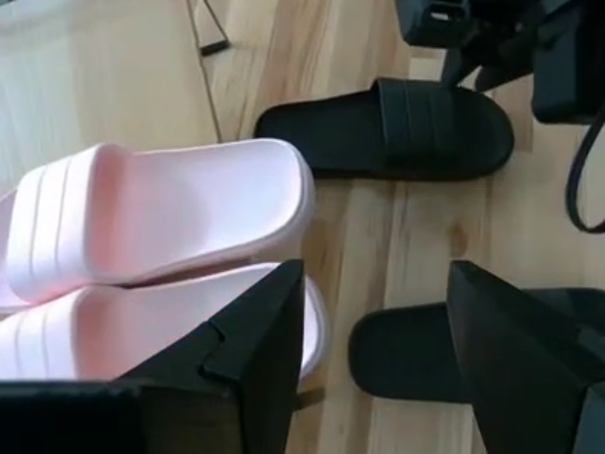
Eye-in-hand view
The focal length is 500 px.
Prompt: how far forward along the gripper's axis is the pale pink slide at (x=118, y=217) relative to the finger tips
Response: 22.0 cm.

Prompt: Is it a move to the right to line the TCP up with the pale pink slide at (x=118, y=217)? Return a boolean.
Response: False

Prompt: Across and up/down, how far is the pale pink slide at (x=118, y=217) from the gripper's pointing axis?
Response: 16.5 cm left, then 7.3 cm down.

